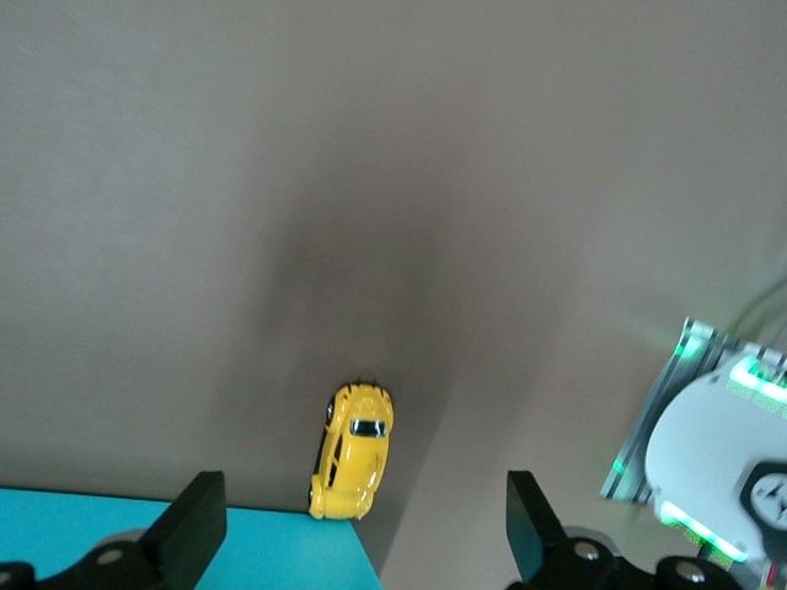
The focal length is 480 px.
[INFO] est. length of the yellow beetle car (centimeters): 10.4
[INFO] width of the yellow beetle car in scene (centimeters): 4.9
